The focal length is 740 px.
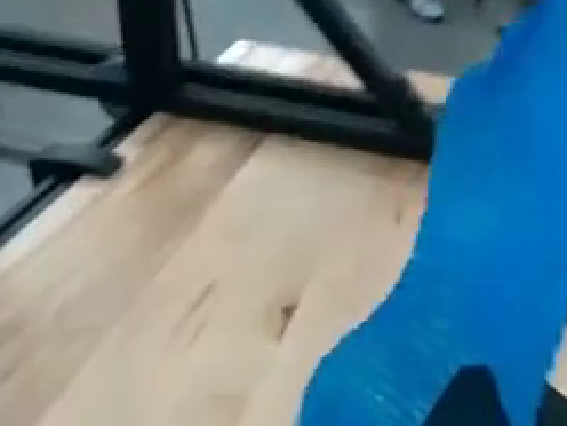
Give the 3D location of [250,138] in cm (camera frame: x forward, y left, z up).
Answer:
(61.6, 2.3, 5.8)

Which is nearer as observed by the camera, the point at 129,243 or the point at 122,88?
the point at 129,243

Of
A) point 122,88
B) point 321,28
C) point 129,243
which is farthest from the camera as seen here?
point 122,88

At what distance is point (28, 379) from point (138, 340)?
5.6cm

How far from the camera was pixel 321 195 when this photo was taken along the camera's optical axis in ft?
1.78

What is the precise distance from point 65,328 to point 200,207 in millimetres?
139

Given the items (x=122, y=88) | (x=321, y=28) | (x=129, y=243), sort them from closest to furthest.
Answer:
1. (x=129, y=243)
2. (x=321, y=28)
3. (x=122, y=88)

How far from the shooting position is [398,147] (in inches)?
23.35

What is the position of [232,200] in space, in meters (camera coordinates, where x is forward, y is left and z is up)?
(0.538, 0.033, 0.008)

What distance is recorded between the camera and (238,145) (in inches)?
23.81

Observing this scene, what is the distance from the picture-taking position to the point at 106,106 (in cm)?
65.5

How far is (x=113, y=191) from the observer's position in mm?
544

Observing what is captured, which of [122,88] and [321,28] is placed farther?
[122,88]

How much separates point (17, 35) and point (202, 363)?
449mm

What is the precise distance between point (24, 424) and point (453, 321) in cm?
30.4

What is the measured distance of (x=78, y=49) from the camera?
70.8cm

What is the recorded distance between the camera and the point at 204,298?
443 millimetres

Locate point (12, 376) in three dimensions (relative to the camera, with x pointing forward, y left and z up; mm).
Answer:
(392, 132, -82)

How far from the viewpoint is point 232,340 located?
413mm

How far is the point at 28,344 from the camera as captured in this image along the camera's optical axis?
1.351 feet

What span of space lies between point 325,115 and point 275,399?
305 mm

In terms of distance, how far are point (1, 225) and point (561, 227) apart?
46.5 cm
